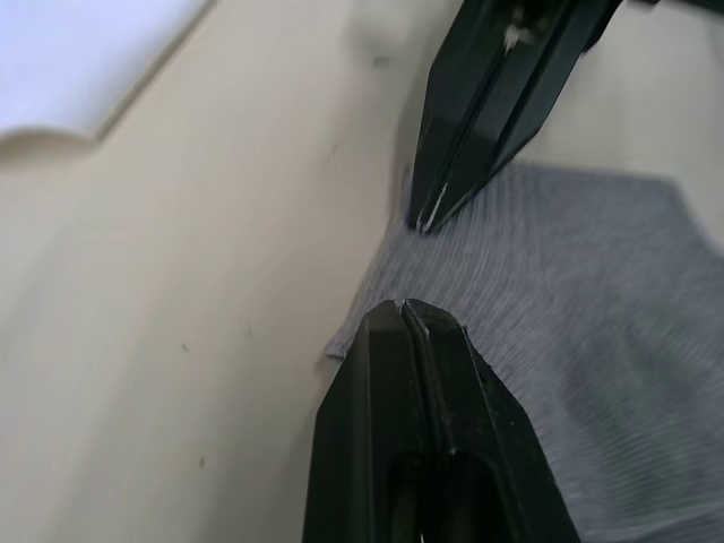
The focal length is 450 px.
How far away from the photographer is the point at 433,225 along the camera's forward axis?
0.397 ft

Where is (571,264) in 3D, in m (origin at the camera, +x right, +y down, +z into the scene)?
(0.058, -0.001, 0.123)

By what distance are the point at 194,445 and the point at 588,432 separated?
0.300 ft

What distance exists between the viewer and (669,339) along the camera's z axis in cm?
11.5

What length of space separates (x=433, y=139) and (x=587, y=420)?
76 millimetres

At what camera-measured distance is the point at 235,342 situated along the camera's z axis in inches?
4.63

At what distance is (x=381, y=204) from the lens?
137mm

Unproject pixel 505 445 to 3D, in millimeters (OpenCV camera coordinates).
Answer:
(19, 23, 59)

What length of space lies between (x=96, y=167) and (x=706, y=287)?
0.19m

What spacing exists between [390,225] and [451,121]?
3.5cm

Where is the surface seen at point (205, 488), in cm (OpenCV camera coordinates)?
(-3.6, 5.0, 10.2)

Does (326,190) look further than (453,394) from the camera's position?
Yes

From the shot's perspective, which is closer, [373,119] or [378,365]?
[378,365]

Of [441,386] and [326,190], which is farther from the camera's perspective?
[326,190]

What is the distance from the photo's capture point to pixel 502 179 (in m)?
0.14

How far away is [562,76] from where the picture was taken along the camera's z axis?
11.2 centimetres

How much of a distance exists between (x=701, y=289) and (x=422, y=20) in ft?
0.46

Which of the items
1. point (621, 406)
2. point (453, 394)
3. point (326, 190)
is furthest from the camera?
point (326, 190)

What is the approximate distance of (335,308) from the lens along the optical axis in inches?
4.73

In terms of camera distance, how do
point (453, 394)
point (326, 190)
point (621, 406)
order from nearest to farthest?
1. point (453, 394)
2. point (621, 406)
3. point (326, 190)

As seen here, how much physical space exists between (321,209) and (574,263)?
0.07m

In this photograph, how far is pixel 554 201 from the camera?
0.13 metres

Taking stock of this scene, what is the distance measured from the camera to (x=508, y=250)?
12.4cm
